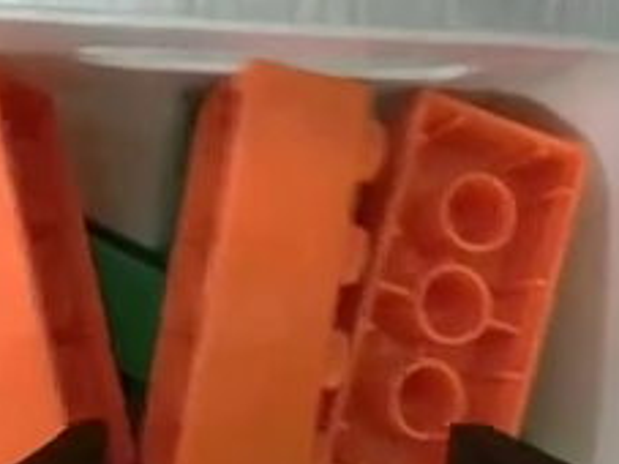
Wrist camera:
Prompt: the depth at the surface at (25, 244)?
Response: 118 mm

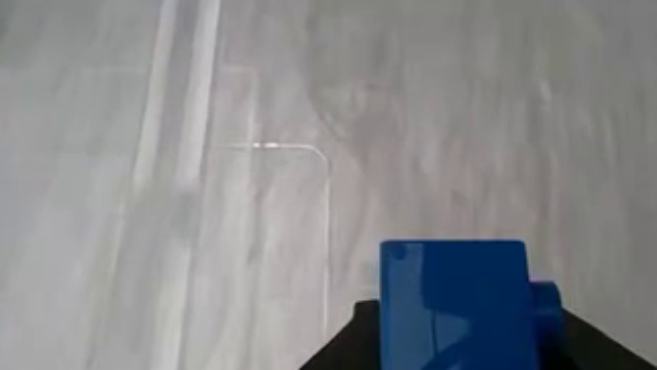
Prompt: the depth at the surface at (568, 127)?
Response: 194 mm

